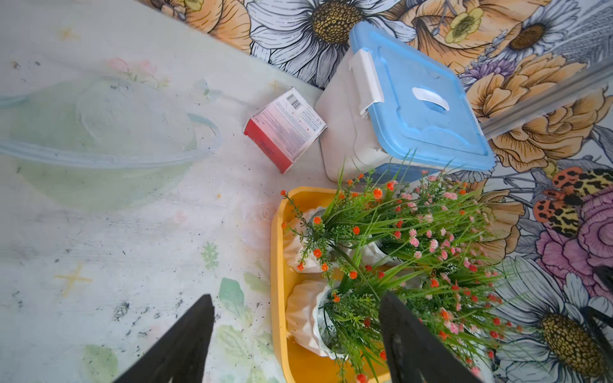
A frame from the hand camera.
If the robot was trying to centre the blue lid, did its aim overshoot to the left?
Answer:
yes
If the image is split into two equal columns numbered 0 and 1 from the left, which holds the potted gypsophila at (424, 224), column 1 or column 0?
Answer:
column 1
